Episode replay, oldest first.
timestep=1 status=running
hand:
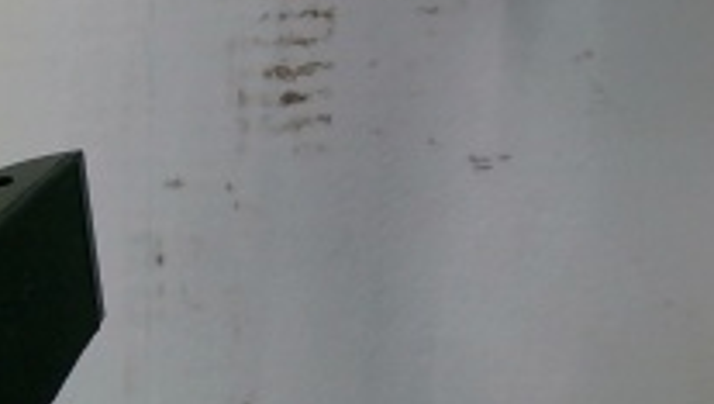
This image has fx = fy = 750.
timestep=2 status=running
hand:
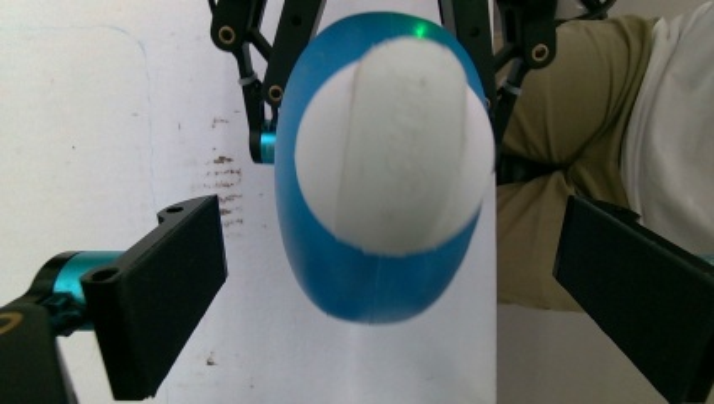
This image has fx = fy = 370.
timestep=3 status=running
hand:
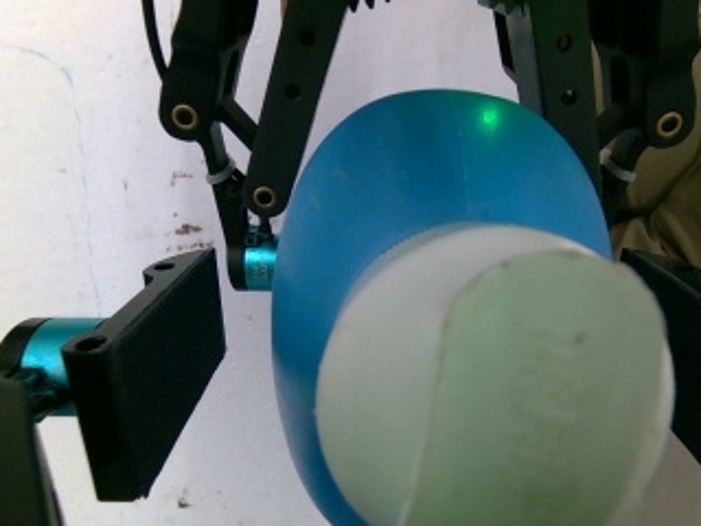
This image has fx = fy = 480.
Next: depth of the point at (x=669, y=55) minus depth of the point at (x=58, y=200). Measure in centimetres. -20 cm
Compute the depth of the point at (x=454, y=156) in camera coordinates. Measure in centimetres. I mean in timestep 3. 8 cm
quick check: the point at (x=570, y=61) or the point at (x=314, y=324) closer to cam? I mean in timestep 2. the point at (x=314, y=324)
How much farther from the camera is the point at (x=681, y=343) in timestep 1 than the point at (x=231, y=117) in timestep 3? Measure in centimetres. 17 cm
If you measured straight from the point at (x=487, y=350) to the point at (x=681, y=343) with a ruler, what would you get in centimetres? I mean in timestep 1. 7 cm
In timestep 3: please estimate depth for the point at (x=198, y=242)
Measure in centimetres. 30 cm
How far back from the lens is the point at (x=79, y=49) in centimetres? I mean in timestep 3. 30 cm
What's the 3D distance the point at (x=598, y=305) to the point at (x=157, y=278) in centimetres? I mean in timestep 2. 10 cm
